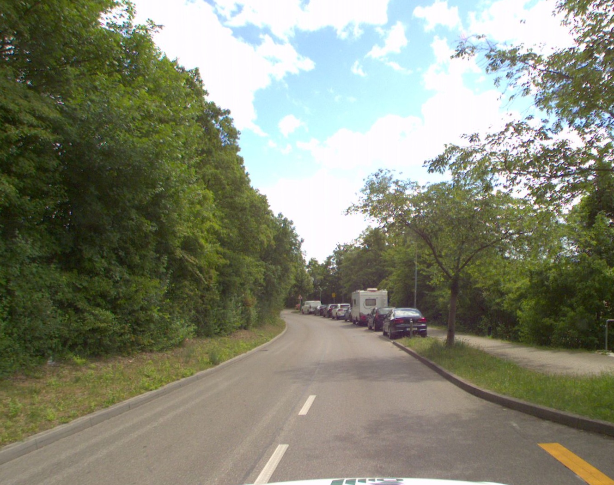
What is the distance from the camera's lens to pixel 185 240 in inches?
568

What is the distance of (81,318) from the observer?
1000cm

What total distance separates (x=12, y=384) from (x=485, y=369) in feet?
28.6

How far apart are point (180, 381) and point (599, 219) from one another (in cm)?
1303

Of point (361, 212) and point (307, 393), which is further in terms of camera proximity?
point (361, 212)

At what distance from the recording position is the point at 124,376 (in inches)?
357

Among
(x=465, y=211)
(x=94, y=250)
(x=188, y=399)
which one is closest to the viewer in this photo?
(x=188, y=399)

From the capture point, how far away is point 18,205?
26.5 ft

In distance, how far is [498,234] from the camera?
1152 cm

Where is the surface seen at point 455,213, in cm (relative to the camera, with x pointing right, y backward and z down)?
(371, -1087, -70)

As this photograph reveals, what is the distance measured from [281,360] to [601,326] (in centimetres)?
1018

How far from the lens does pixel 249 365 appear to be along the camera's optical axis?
12.6 metres

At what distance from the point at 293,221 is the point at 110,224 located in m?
20.6

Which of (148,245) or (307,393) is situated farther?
(148,245)

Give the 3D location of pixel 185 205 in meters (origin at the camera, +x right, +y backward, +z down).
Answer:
(-3.27, -13.16, -0.94)

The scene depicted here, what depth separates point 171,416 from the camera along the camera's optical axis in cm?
654

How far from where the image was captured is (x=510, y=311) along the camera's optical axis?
20.6 m

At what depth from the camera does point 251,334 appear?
864 inches

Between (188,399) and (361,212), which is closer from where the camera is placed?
(188,399)

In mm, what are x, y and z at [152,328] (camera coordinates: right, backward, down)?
(-4122, -12571, 2361)

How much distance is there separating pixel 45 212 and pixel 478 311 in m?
21.6

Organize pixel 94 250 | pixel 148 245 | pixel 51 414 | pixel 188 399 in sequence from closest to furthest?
1. pixel 51 414
2. pixel 188 399
3. pixel 94 250
4. pixel 148 245

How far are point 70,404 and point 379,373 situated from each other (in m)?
6.18
